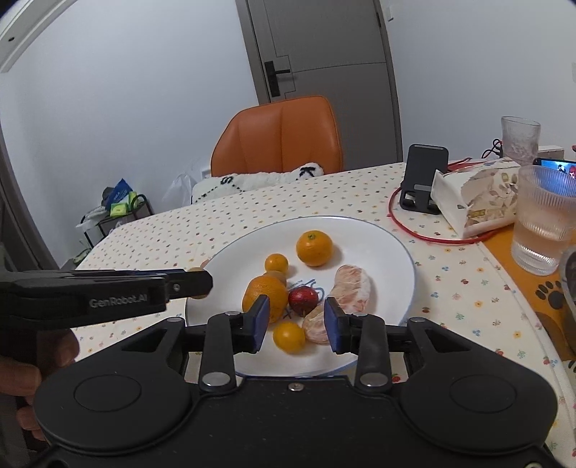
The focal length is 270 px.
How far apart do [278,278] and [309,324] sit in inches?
2.36

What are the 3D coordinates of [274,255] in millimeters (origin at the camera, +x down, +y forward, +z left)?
(18, 281, 22)

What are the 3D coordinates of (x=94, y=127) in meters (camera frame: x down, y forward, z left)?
(-0.834, 1.487, 1.531)

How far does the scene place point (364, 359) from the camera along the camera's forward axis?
0.066m

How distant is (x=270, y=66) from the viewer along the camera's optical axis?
1406 millimetres

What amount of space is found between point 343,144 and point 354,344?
1748mm

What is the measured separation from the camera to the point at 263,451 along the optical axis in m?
0.036

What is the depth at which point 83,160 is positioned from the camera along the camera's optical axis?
63.12 inches

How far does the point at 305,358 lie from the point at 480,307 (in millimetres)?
160

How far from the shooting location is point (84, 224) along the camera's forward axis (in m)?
1.614

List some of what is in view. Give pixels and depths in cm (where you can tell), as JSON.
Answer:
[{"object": "peeled pink citrus segment", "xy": [352, 288], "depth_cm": 22.2}, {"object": "small orange citrus", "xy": [288, 336], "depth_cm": 19.1}, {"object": "large mandarin", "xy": [314, 248], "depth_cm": 27.3}, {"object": "small red fruit", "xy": [303, 299], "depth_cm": 22.1}, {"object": "bigger orange fruit", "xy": [262, 295]}]

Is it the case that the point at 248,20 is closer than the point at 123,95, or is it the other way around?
the point at 248,20

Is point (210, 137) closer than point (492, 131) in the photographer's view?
No

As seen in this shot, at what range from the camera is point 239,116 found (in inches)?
34.02

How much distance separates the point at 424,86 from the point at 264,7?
107.1cm

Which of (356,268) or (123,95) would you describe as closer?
(356,268)

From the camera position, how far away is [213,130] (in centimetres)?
161.4

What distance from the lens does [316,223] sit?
30.9 centimetres
